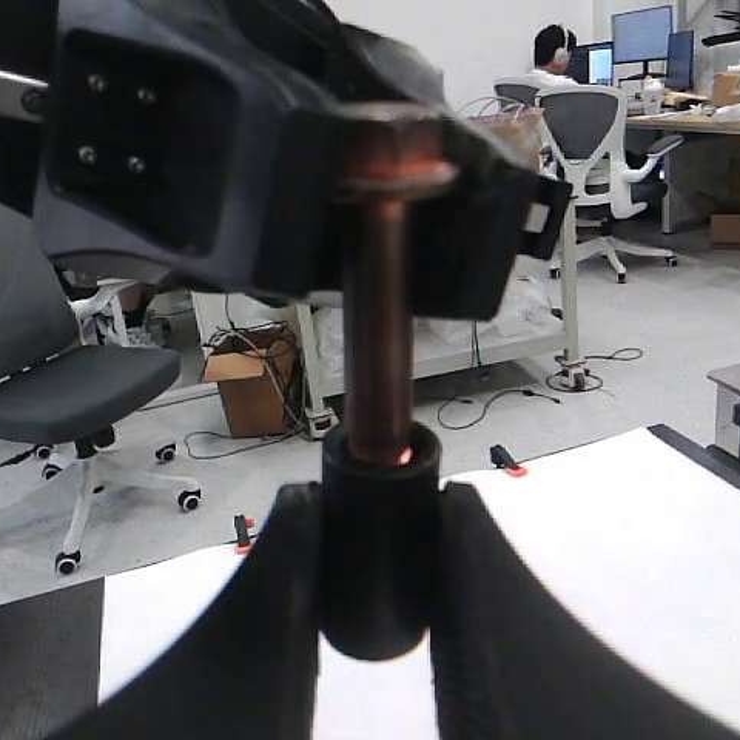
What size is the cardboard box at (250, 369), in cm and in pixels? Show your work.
True size: about 37.1 cm
Edge pixels: (246, 328), (258, 436)
Size in the image = sqrt((258 - 246)^2 + (436 - 328)^2) = 109 px
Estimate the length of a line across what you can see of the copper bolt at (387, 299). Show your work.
True size: about 5.0 cm
Edge pixels: (373, 462), (404, 104)
Size in the image = sqrt((404 - 373)^2 + (462 - 104)^2) = 359 px
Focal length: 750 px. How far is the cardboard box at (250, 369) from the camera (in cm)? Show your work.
Distance = focal length * true size / size in the image = 750 * 37.1 / 109 = 255.3 cm
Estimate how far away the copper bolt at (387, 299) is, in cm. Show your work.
Distance = focal length * true size / size in the image = 750 * 5.0 / 359 = 10.4 cm
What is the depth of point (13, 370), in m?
2.132
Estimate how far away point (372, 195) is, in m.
0.099
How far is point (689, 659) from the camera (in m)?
0.541
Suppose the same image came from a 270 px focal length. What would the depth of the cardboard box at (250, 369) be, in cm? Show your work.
Distance = focal length * true size / size in the image = 270 * 37.1 / 109 = 91.9 cm
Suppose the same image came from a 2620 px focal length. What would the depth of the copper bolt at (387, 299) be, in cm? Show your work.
Distance = focal length * true size / size in the image = 2620 * 5.0 / 359 = 36.5 cm
